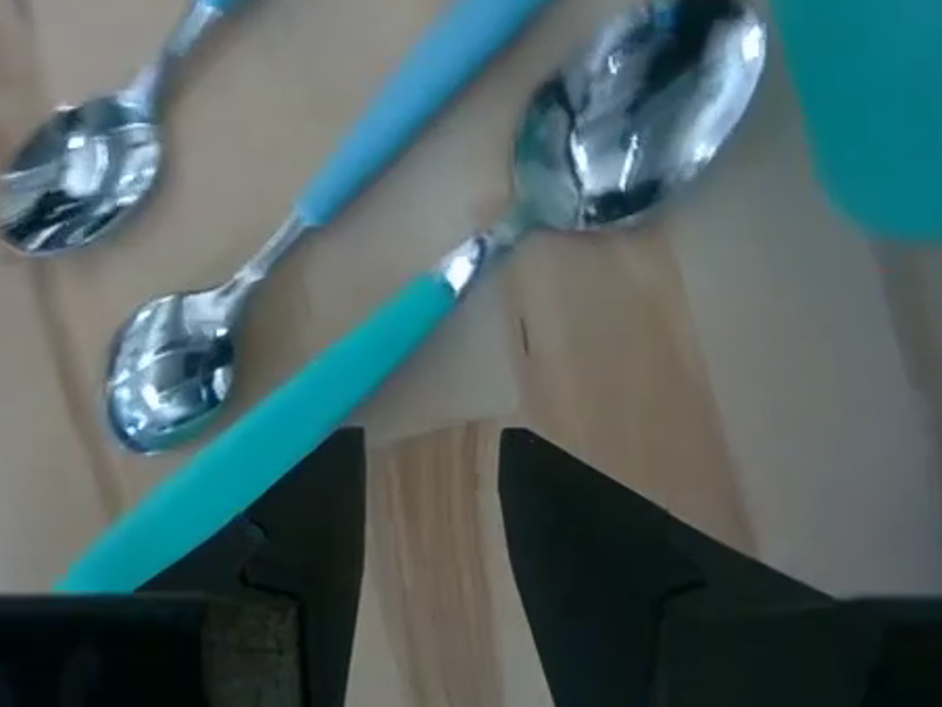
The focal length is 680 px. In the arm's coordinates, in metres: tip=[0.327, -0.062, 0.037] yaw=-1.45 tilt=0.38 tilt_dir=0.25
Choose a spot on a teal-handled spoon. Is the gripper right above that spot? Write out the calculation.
Teal-handled spoon: at (388, 353)
Where the gripper would land: (428, 428)
Gap right in the picture ≈ -0.009 m
Gap up in the picture ≈ 0.017 m
Picture right, in the arm's axes = (cos(yaw), sin(yaw)) = (cos(-1.45), sin(-1.45)) = (0.121, -0.993)
Picture up, in the arm's axes = (-sin(yaw), cos(yaw)) = (0.993, 0.121)
Move = gap right · picture right + gap up · picture up = -0.009 · (0.121, -0.993) + 0.017 · (0.993, 0.121) = (0.016, 0.011) m
Target = tip + move = (0.327, -0.062) + (0.016, 0.011) = (0.343, -0.051) m
Length of the move = √(0.016² + 0.011²) = 0.019 m
Lined up (within 0.02 m)? 0.019 < 0.02, so yes
